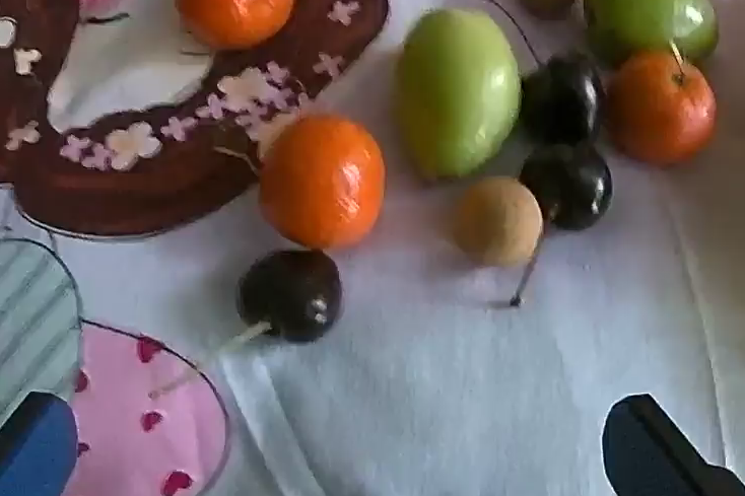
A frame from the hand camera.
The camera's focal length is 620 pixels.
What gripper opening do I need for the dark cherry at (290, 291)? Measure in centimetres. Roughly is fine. 3 centimetres.
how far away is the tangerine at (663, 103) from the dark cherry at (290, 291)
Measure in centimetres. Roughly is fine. 13 centimetres.
